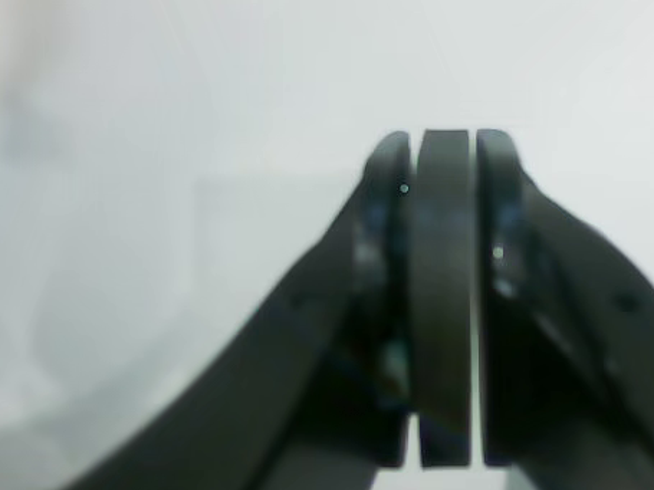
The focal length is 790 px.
> Which one is more distant from the lens: the surface at [246, 370] or the surface at [130, 130]?
surface at [130, 130]
> Ranking the surface at [252, 459] and the surface at [434, 197] by distance from the camera, which comes out farther?
surface at [434, 197]
> For the surface at [16, 109] and the surface at [216, 280], which is farther from the camera?
surface at [16, 109]
> The surface at [130, 130] from the surface at [141, 358], distance (centimetres)? Leave out the unit.
6.7
> What's the distance to the surface at [141, 358] from the camera position (centimetres)? Leave out the unit.
25.1
> How far is the surface at [216, 280] away from the surface at [246, 370] (centimetres)? Leave out the unit.
15.5
